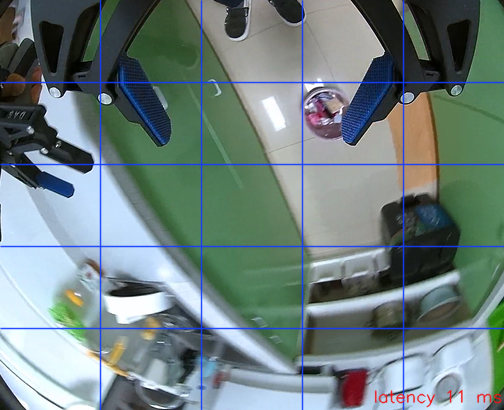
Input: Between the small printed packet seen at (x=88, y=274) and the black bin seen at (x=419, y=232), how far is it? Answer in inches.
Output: about 53.9 inches
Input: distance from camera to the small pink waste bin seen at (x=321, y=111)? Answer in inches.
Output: about 32.0 inches
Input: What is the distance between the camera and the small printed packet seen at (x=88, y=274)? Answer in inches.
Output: about 20.6 inches
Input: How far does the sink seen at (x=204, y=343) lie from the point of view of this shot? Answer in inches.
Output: about 34.8 inches
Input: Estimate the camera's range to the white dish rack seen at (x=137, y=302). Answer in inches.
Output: about 16.8 inches
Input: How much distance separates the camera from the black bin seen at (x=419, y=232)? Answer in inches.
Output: about 28.6 inches
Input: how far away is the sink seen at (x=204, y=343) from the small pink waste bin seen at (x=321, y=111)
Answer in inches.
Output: about 49.9 inches
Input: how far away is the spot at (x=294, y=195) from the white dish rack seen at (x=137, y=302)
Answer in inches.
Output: about 38.0 inches
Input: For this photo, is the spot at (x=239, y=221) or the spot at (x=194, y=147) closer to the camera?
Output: the spot at (x=194, y=147)
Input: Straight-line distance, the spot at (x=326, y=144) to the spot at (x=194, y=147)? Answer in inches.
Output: about 27.3 inches
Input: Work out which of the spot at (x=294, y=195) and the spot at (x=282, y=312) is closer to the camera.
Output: the spot at (x=282, y=312)
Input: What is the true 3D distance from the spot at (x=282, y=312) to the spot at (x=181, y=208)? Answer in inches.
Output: about 24.3 inches
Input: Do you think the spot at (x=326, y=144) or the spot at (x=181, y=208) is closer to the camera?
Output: the spot at (x=181, y=208)
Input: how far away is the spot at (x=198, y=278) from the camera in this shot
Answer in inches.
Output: about 16.5 inches
